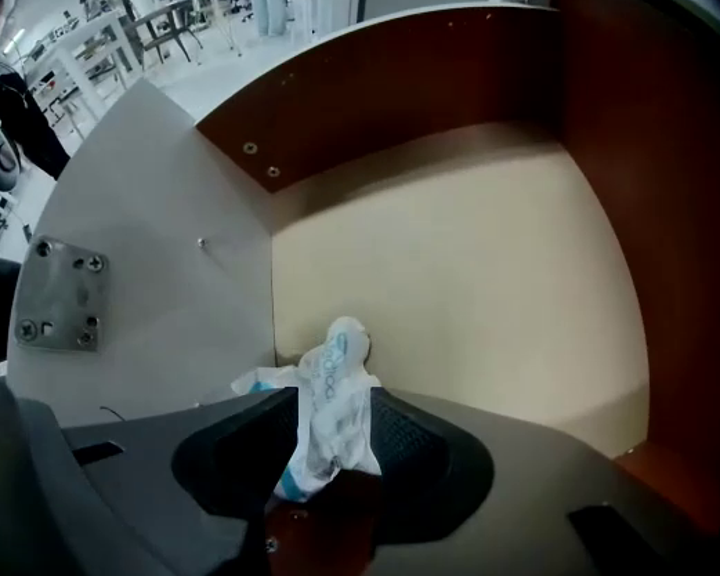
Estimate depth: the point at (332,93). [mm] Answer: 109 mm
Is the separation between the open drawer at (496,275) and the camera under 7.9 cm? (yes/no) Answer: no
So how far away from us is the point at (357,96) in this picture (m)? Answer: 0.114 m
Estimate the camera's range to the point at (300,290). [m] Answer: 0.160 m
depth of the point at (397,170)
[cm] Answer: 15.5 cm
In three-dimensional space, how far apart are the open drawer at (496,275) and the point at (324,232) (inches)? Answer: 5.0 in
